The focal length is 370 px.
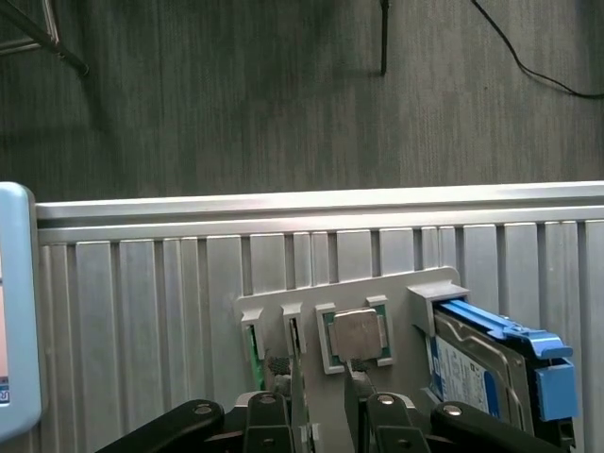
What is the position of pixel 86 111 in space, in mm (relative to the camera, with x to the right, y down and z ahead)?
(-675, -374, 1156)

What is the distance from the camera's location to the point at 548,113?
3.999 ft

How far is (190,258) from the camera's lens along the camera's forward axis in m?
0.341

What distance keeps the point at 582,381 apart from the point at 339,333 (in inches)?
9.76

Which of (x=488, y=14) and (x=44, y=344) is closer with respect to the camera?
(x=44, y=344)

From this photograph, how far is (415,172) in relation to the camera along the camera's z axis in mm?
1195

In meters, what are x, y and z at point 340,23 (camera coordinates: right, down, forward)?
(0.127, -0.676, 1.200)

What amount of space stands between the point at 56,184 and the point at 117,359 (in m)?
1.038

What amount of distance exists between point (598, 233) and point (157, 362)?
43.6 cm

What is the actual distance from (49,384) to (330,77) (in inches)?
43.83

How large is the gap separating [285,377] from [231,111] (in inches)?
45.33

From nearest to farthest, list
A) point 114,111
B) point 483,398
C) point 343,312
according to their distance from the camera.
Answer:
point 483,398
point 343,312
point 114,111

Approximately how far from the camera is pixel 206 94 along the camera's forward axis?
1.172 metres

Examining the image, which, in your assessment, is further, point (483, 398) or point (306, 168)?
point (306, 168)

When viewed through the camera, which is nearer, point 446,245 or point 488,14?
point 446,245

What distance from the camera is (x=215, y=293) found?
13.40 inches

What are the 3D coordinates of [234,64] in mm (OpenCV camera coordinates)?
(-213, -530, 1179)

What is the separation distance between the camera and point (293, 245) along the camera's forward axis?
1.136 feet

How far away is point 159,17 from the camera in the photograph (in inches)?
46.16

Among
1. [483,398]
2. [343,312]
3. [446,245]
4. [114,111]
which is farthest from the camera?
[114,111]

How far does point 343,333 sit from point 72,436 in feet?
0.875

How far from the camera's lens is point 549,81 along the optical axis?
122.1cm

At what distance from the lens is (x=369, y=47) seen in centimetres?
120.1
